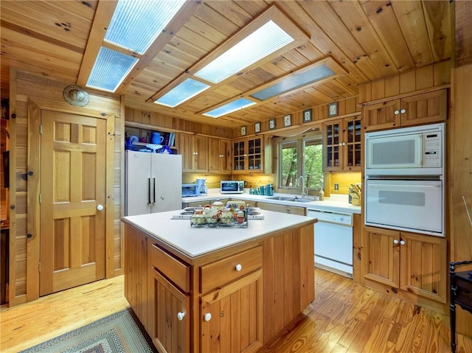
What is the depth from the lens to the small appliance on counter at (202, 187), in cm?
428.9
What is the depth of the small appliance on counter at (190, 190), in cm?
397.3
